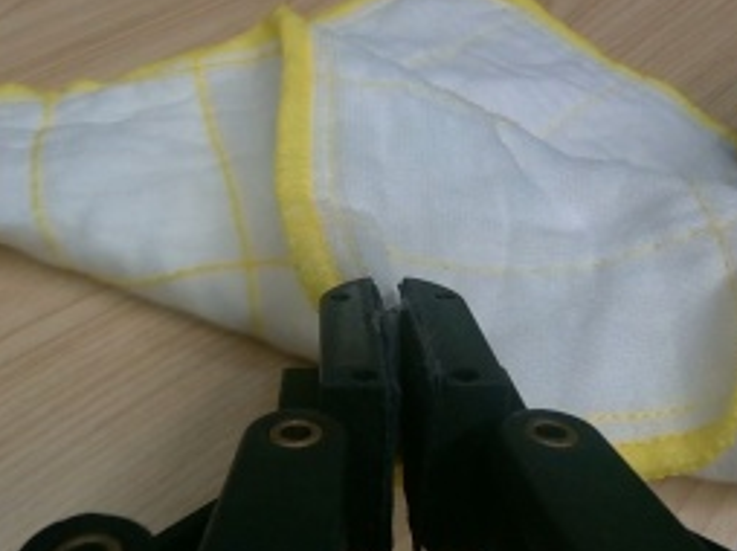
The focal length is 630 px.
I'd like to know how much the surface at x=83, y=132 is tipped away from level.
Roughly 23°
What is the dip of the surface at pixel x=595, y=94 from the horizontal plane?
Roughly 5°
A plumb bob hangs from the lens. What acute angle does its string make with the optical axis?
Roughly 36°
